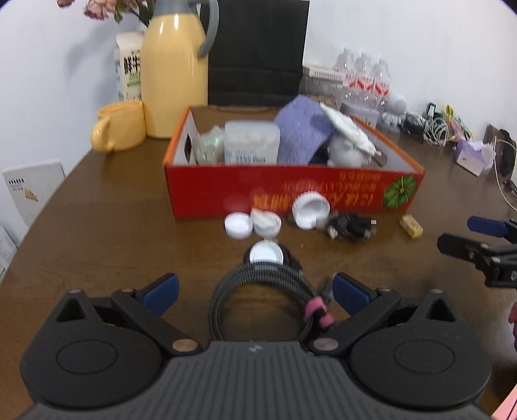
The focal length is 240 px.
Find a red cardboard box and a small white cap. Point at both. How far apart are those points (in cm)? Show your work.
Red cardboard box: at (218, 190), depth ≈ 24.2 cm
Small white cap: at (237, 223), depth ≈ 25.2 cm
Difference in the image plane ≈ 3.9 cm
Depth difference = 25.2 - 24.2 = 1.0 cm
Distance = sqrt(difference in the image plane^2 + depth difference^2) = sqrt(3.9^2 + 1.0^2) = 4.0 cm
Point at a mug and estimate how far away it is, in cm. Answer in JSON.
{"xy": [119, 129], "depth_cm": 37.2}
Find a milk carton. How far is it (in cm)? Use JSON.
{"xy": [126, 53], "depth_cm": 37.4}
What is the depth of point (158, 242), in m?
0.237
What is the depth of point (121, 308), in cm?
7.5
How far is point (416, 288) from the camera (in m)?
0.211
